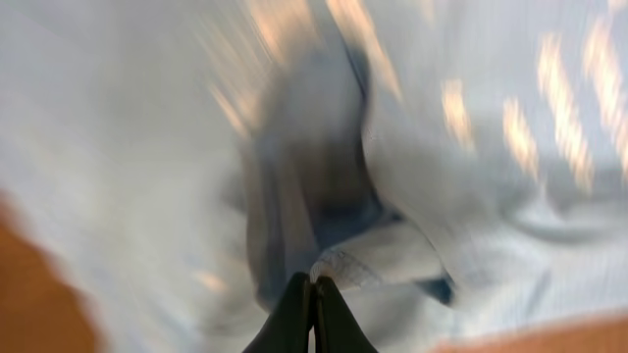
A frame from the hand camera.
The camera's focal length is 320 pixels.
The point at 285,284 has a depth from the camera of 0.169 m.
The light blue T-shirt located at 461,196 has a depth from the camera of 0.154 m.
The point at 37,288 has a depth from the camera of 0.184 m.
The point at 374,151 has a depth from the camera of 0.149 m.
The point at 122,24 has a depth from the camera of 0.140 m.
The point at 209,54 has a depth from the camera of 0.142 m.
